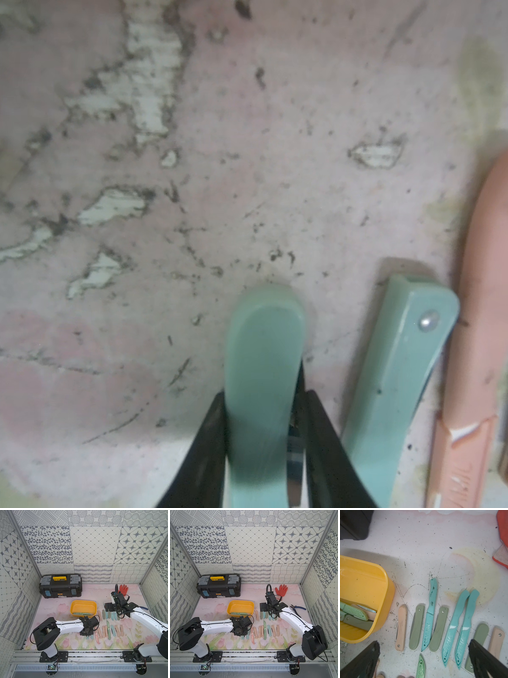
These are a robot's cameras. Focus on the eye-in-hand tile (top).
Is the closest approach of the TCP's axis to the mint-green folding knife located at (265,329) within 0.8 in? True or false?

false

